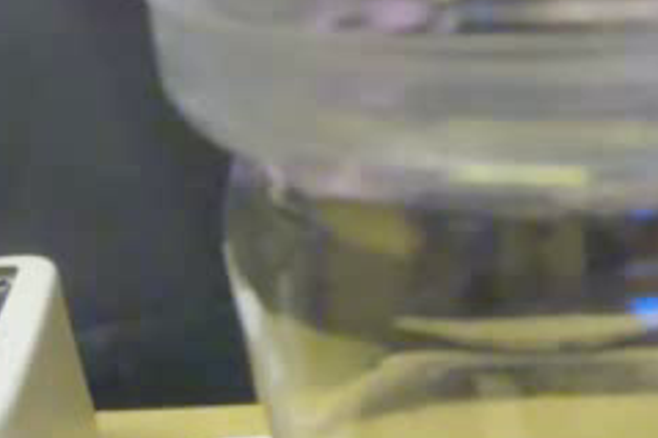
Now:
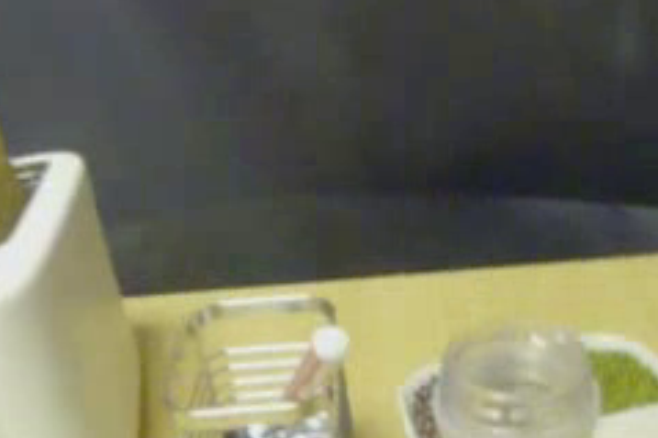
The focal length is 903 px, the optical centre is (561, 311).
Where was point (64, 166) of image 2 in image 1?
[34, 274]
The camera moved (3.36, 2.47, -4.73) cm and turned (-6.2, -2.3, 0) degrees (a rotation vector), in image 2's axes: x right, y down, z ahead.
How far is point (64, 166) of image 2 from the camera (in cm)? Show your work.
In image 1: (34, 274)
Lens distortion: too large to triangulate
Depth ≈ 42.0 cm
